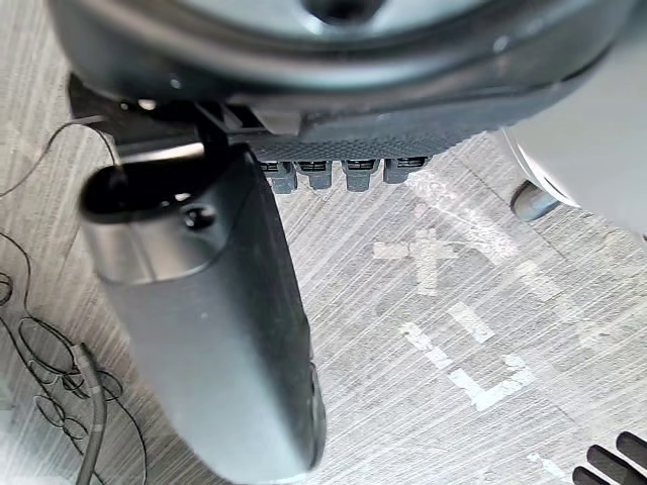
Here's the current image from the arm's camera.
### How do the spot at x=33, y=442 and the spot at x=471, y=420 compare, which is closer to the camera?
the spot at x=471, y=420

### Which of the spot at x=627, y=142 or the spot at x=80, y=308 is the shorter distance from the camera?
the spot at x=627, y=142

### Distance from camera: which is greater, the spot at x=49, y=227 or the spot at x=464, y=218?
the spot at x=49, y=227

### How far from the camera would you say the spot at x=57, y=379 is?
112.7 cm

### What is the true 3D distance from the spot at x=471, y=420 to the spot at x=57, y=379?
141.1 cm

